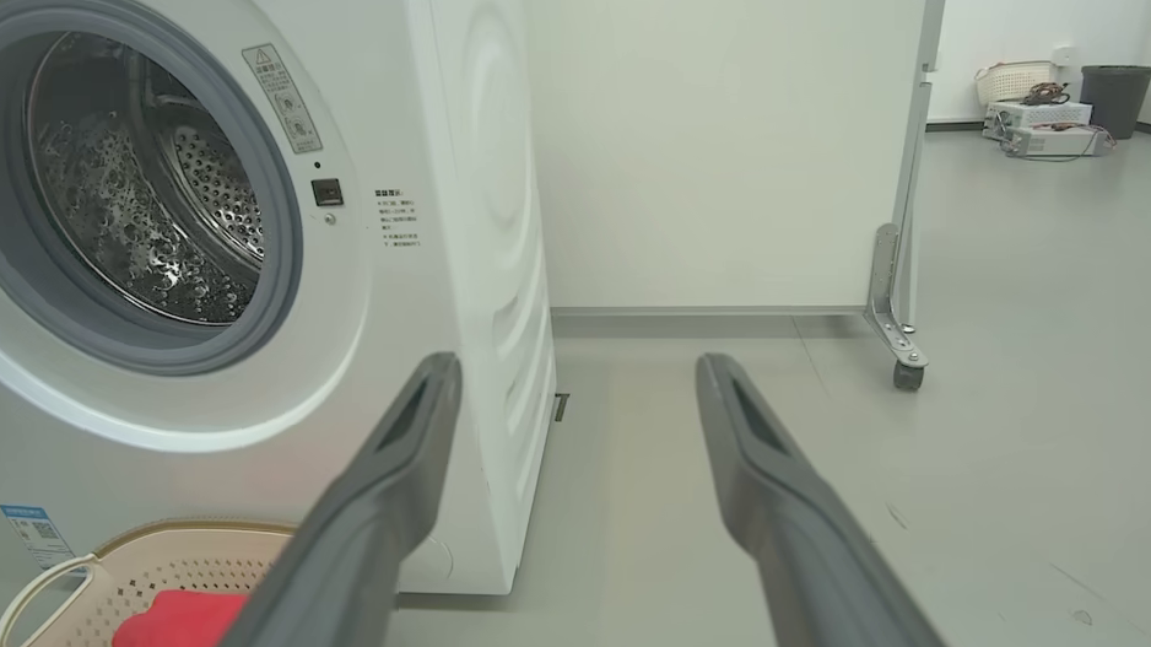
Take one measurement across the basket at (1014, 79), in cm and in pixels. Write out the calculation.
Physical span ≈ 39.5 cm
Endpoints: (977, 88), (1055, 70)
Span in pixels = sqrt((1055 - 977)^2 + (88 - 70)^2) = 80 px
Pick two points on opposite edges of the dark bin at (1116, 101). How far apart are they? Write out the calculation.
Physical span ≈ 27.9 cm
Endpoints: (1080, 100), (1141, 103)
Span in pixels = sqrt((1141 - 1080)^2 + (103 - 100)^2) = 61 px
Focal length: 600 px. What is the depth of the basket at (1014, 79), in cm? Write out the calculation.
Depth = focal length * physical span / span in pixels = 600 * 39.5 / 80 = 296.2 cm
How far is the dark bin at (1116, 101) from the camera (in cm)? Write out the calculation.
Depth = focal length * physical span / span in pixels = 600 * 27.9 / 61 = 274.4 cm
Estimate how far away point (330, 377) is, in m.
0.55
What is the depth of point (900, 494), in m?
0.78
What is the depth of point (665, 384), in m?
1.09
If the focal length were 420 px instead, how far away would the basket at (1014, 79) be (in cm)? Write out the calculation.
Depth = focal length * physical span / span in pixels = 420 * 39.5 / 80 = 207.4 cm
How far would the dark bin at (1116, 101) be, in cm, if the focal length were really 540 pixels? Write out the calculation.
Depth = focal length * physical span / span in pixels = 540 * 27.9 / 61 = 247.0 cm
